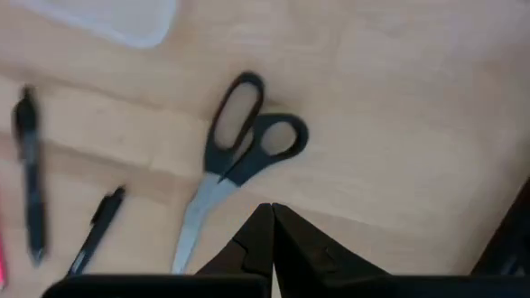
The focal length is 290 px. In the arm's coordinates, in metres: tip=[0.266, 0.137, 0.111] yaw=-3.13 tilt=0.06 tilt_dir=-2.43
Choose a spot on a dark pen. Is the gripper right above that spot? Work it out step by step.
Dark pen: at (25, 113)
Where the gripper would land: (249, 142)
Error right in the picture: about -0.156 m
Error up in the picture: about 0.022 m
Picture right, in the arm's axes = (cos(yaw), sin(yaw)) = (cos(-3.13), sin(-3.13)) = (-1.000, -0.012)
Picture up, in the arm's axes = (-sin(yaw), cos(yaw)) = (0.012, -1.000)
Move = error right * picture right + error up * picture up = -0.156 * (-1.000, -0.012) + 0.022 * (0.012, -1.000) = (0.156, -0.020) m
Goal = tip + move = (0.266, 0.137) + (0.156, -0.020) = (0.422, 0.117) m
Length of the move = sqrt(0.156^2 + (-0.020)^2) = 0.157 m
Lined up (within 0.02 m)? 0.157 >= 0.02, so no
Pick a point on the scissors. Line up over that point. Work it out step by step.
Scissors: at (229, 172)
Where the gripper would land: (249, 142)
Error right in the picture: about -0.015 m
Error up in the picture: about -0.023 m
Picture right, in the arm's axes = (cos(yaw), sin(yaw)) = (cos(-3.13), sin(-3.13)) = (-1.000, -0.012)
Picture up, in the arm's axes = (-sin(yaw), cos(yaw)) = (0.012, -1.000)
Move = error right * picture right + error up * picture up = -0.015 * (-1.000, -0.012) + (-0.023) * (0.012, -1.000) = (0.015, 0.023) m
Goal = tip + move = (0.266, 0.137) + (0.015, 0.023) = (0.281, 0.160) m
Length of the move = sqrt(0.015^2 + 0.023^2) = 0.027 m
Lined up to begin with (within 0.02 m)? 0.027 >= 0.02, so no
